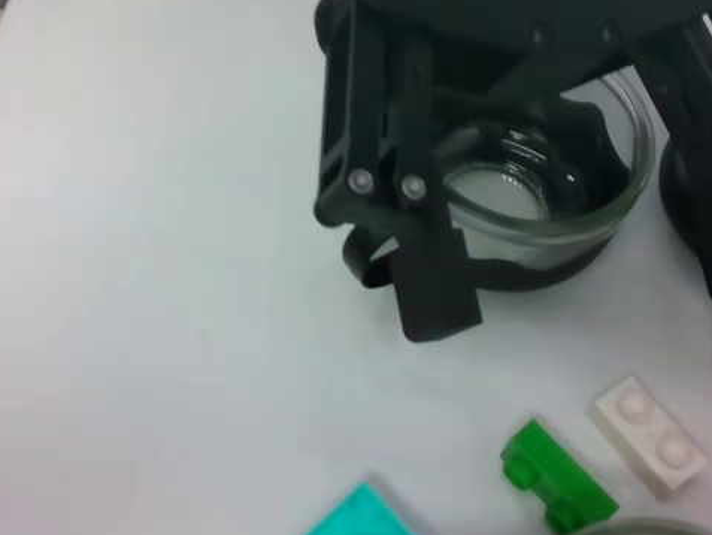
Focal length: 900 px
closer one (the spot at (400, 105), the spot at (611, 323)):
the spot at (400, 105)
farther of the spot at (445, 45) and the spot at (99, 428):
the spot at (99, 428)
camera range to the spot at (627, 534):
21.2 centimetres
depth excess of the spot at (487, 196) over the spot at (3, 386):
4.8 centimetres
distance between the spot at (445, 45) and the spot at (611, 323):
14.0 centimetres
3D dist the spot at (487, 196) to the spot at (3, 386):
16.3 centimetres
